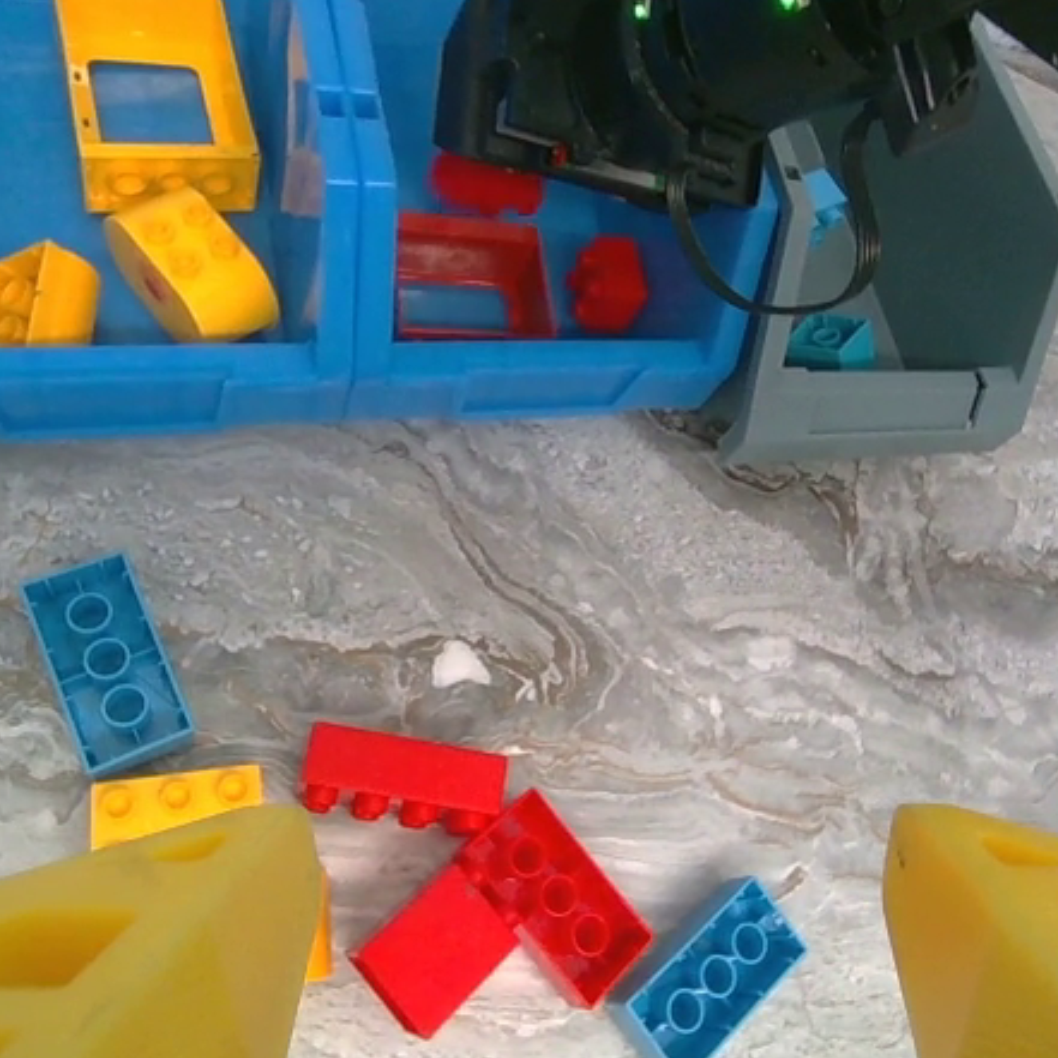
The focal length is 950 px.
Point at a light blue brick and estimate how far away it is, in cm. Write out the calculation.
Pixel: (708, 977)
Opposite edges: (668, 936), (747, 1016)
Apparent size = √((747 − 668)² + (1016 − 936)²) = 112 px
Physical size ≈ 3.6 cm
Depth = focal length × physical size ÷ apparent size = 950 × 3.6 ÷ 112 = 30.5 cm
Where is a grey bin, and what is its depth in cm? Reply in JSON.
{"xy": [960, 260], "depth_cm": 45.2}
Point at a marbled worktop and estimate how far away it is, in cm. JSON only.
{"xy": [1056, 646], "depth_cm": 45.0}
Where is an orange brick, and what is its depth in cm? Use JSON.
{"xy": [171, 802], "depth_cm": 27.9}
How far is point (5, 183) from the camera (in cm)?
36.1
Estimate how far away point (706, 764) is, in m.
0.365
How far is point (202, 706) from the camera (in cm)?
31.2
